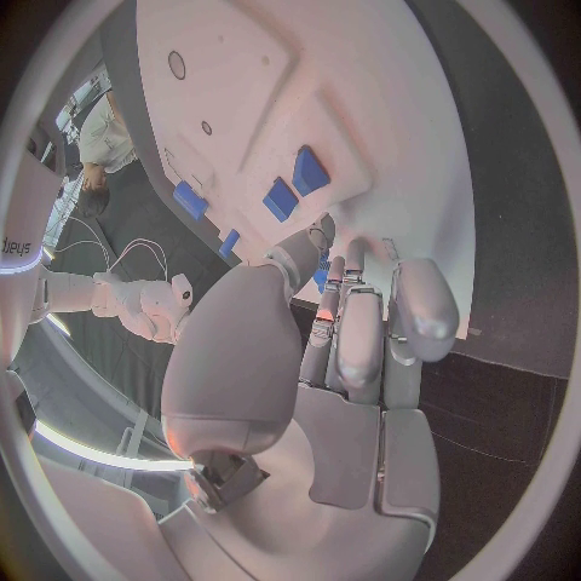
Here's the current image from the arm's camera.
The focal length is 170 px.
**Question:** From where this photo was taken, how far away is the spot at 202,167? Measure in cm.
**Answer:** It's about 16.4 centimetres away.

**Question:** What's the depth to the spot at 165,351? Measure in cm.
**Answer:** Its depth is about 100.0 centimetres.

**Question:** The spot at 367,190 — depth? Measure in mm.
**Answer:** About 85 millimetres.

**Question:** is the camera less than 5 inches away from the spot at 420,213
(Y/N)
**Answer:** Y

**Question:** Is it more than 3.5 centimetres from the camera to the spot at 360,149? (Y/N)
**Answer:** Y

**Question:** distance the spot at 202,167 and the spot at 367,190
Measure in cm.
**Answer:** Somewhere around 19.0 centimetres.

